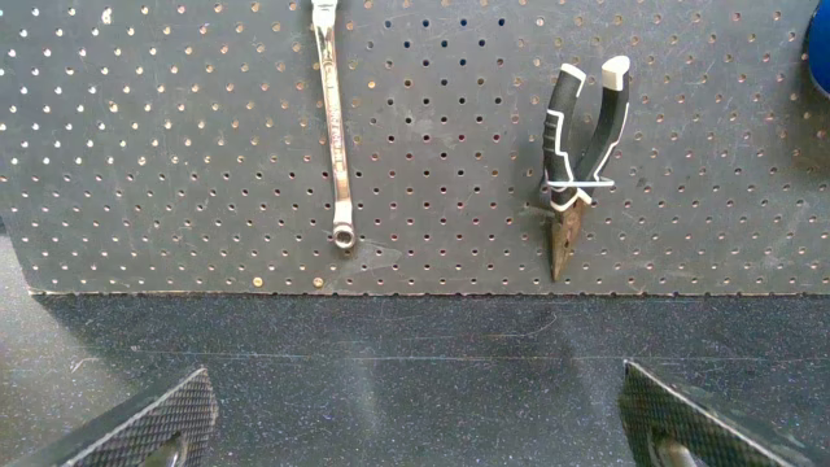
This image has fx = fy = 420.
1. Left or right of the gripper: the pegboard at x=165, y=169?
left
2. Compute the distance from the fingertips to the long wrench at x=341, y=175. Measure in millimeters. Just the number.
244
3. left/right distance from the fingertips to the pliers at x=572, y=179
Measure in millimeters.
right by 101
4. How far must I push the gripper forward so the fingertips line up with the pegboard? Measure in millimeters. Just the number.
236
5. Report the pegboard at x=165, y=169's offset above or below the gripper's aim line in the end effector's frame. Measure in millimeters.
down by 27
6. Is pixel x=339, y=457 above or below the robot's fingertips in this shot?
below
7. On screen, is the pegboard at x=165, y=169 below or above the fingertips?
above
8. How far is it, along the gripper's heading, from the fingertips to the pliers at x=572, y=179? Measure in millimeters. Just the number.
212
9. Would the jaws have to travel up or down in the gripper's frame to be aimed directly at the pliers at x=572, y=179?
down
